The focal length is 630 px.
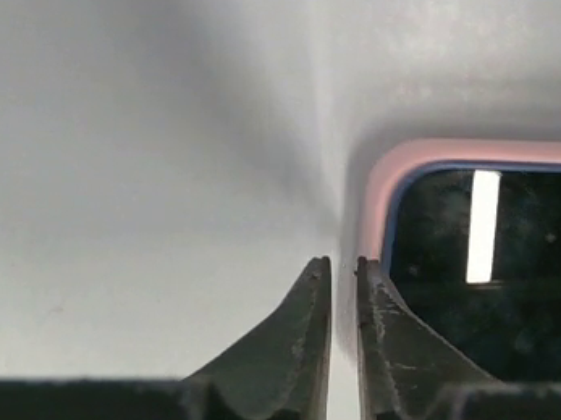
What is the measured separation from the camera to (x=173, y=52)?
142 mm

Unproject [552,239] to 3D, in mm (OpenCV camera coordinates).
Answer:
(65, 7, 147)

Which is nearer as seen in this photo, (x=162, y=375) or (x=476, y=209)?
(x=476, y=209)

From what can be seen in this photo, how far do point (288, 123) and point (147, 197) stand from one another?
3.8 centimetres

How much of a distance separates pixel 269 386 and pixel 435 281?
0.08 m

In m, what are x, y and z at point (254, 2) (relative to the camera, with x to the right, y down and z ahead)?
(-0.006, -0.045, 0.139)

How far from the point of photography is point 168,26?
14.0 centimetres

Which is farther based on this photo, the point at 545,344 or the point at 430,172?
the point at 545,344

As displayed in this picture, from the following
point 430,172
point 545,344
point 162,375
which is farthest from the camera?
point 162,375

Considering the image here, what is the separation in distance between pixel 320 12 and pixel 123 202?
0.07 meters

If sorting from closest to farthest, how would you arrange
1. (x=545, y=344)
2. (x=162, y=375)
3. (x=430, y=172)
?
(x=430, y=172) < (x=545, y=344) < (x=162, y=375)

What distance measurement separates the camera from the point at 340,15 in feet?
0.46

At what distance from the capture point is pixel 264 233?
162 millimetres

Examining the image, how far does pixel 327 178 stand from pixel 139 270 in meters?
0.05

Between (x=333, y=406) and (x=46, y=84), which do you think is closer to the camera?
(x=46, y=84)

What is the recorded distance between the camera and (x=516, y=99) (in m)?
0.15

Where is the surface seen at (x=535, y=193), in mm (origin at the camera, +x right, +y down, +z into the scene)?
(59, -4, 141)

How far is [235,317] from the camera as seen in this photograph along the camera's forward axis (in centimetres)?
17.2

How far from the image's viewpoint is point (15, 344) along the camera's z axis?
0.569ft

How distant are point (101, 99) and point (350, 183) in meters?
0.06

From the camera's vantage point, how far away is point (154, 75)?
144 millimetres

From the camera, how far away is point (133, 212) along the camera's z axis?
158 mm

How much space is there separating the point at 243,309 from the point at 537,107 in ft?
0.30
